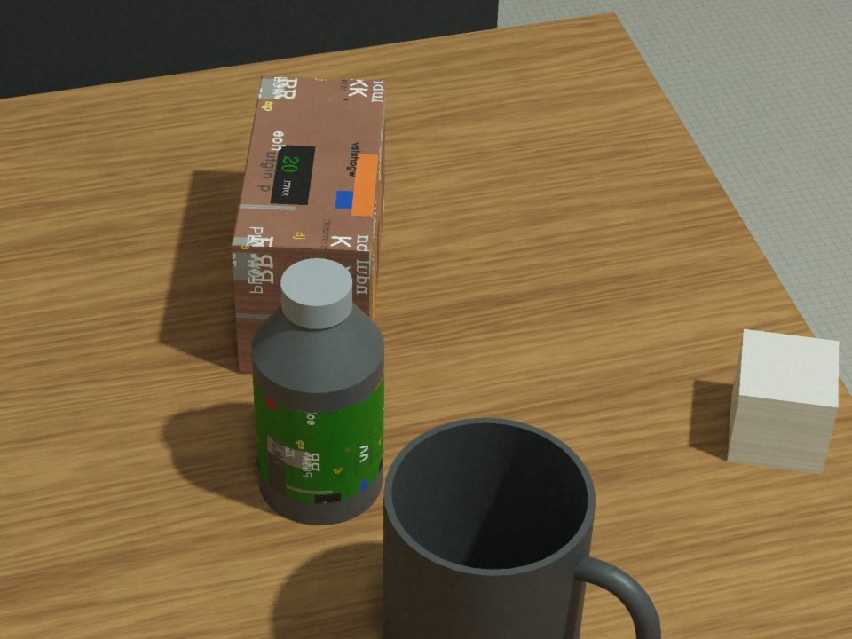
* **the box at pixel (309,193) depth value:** 0.919 m.
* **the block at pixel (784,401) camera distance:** 0.880 m.
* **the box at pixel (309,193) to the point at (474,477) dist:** 0.183 m.
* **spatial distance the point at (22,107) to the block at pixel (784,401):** 0.474 m.
